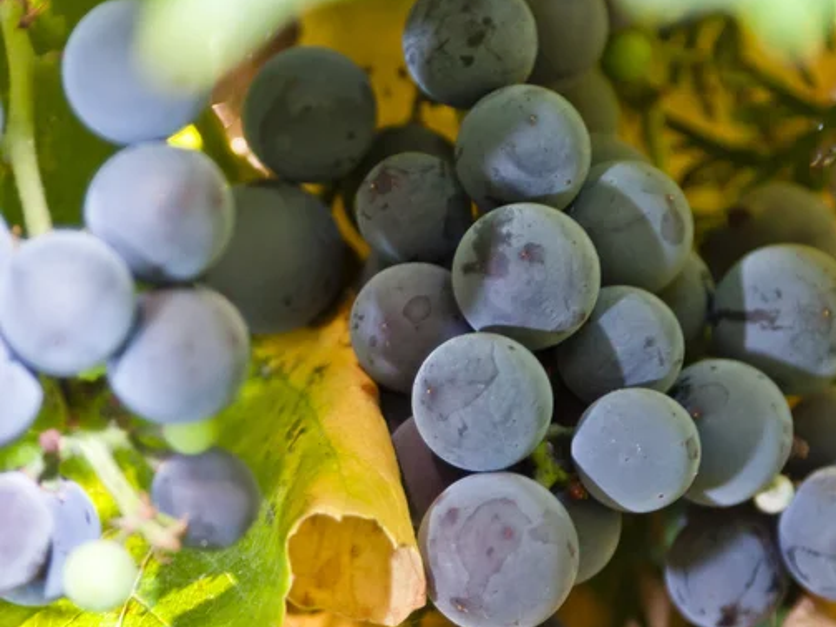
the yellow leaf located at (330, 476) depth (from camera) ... 6in.
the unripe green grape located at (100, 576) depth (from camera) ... 5in.
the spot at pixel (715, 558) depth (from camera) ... 7in.
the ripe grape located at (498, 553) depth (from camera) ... 6in.
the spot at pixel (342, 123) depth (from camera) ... 7in.
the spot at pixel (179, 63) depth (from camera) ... 5in.
